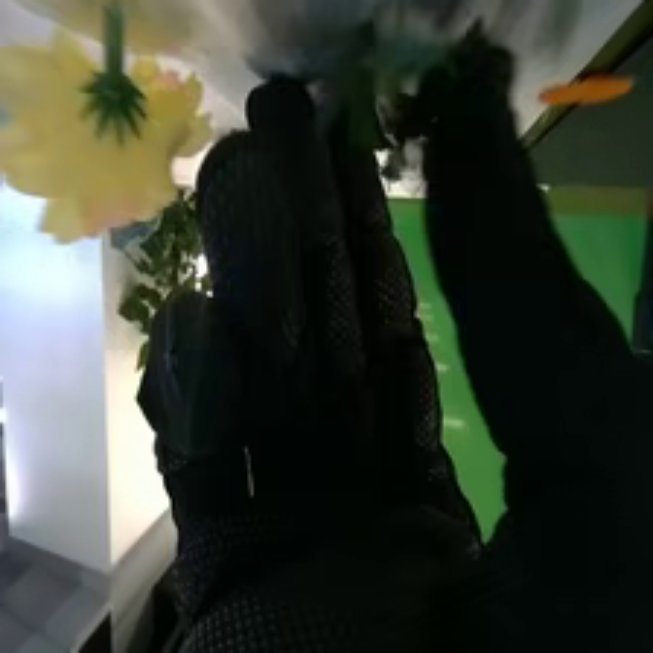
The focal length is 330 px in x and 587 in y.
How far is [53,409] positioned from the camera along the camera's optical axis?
294.7 centimetres

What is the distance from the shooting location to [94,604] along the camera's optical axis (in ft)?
9.892

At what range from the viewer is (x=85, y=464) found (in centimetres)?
296.3

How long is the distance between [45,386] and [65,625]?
119.6cm

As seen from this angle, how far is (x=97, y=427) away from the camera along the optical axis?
2.910 metres

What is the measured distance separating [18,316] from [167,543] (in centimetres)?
195.4

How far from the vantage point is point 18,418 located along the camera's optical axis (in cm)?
300.9

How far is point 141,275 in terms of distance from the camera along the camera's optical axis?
3078 millimetres

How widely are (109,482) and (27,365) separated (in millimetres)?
929

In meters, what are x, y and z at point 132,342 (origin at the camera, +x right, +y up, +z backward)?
(-1.870, -0.098, -3.108)

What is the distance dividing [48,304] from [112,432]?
2.687ft

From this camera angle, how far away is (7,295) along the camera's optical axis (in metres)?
2.888

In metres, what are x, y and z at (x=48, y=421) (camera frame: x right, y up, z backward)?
(-2.560, -0.497, -2.967)

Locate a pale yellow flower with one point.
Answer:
[88,132]

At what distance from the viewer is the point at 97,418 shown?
2.902m
